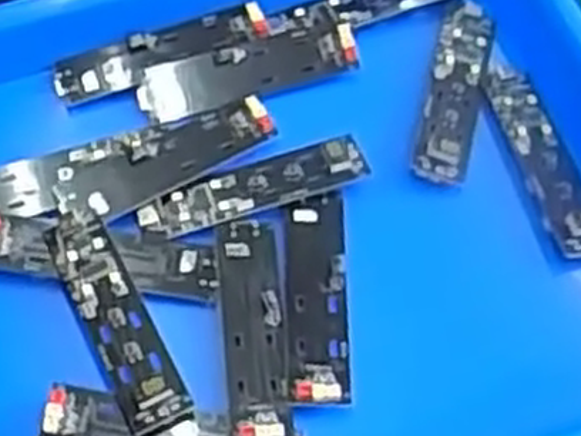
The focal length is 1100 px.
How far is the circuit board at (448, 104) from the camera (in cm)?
46.0
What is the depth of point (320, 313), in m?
0.408
